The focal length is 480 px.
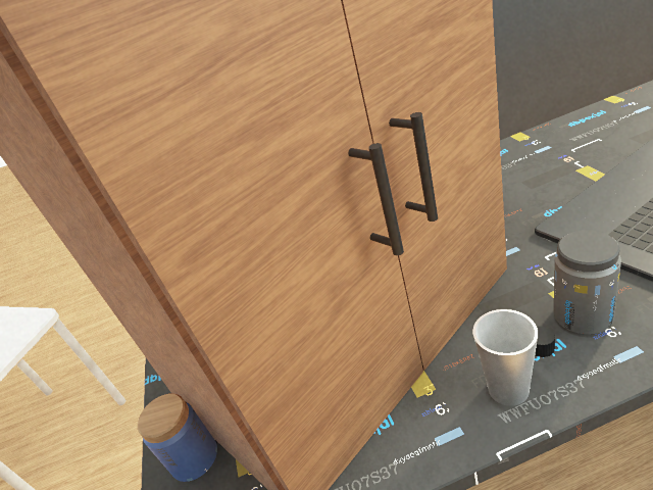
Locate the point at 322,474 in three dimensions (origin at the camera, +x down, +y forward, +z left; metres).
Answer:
(0.250, 0.524, 0.004)

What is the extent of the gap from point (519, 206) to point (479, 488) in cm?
75.9

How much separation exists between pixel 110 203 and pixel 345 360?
0.294 metres

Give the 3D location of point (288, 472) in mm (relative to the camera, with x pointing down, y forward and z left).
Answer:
(227, 479, 38)

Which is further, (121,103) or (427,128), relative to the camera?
(427,128)

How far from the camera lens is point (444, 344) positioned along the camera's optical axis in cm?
65.6

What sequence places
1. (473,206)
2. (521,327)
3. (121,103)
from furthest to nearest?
(473,206) → (521,327) → (121,103)

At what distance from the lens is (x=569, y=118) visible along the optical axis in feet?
3.504

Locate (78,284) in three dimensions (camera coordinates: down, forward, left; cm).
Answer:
(20.6, 251.7, 130.4)

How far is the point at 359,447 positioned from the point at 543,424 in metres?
0.210

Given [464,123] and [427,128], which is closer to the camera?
[427,128]

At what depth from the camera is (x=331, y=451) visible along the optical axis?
52.4 centimetres

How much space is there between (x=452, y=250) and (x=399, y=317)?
118 millimetres

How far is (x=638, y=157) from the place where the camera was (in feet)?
2.847

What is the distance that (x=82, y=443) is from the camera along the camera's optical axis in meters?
1.651

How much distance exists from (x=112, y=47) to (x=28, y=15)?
0.136ft

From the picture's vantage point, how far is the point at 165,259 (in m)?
0.323

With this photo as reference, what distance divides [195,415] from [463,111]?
0.476m

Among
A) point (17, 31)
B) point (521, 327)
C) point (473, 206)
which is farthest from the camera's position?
point (473, 206)

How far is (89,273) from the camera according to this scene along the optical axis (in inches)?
20.34

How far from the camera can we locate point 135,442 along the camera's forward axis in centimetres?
159.5

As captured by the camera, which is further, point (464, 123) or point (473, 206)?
point (473, 206)

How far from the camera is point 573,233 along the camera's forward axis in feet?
1.946
